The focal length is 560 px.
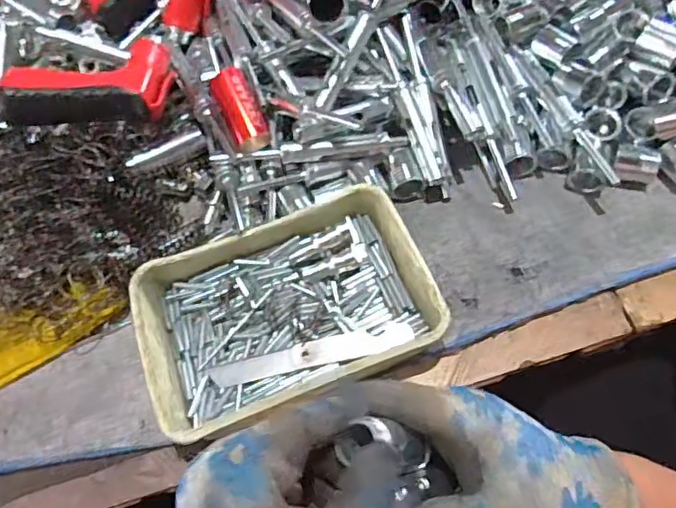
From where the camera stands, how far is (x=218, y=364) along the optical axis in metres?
0.408

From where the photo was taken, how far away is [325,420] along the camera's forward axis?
24.9 cm

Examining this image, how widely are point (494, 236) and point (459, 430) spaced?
21.2 cm

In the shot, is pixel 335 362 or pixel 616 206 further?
pixel 616 206

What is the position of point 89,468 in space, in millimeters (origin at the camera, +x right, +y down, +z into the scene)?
(-171, 147, 387)

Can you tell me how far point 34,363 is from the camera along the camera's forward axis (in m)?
0.428

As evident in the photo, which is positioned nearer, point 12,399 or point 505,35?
point 12,399

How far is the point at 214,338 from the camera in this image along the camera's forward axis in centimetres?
42.0

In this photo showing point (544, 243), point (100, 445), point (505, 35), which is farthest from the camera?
point (505, 35)

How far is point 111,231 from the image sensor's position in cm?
45.7

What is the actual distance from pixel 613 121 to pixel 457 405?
0.306 m

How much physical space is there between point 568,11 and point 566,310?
267 mm

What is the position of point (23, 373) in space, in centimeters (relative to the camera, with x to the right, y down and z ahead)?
(-23.8, 9.0, 42.7)

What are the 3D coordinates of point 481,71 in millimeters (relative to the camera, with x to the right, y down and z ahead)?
(121, -154, 476)

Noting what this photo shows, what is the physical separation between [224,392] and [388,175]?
0.214m

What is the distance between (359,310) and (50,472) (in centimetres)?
24.2

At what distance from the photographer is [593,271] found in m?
0.432

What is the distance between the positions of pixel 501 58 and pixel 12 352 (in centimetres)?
46.3

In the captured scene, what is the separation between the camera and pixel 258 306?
16.80 inches

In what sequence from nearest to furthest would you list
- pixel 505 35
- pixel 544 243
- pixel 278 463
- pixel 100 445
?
pixel 278 463, pixel 100 445, pixel 544 243, pixel 505 35

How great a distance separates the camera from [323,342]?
410 mm

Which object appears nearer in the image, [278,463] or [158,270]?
[278,463]

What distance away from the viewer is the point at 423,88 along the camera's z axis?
1.542ft
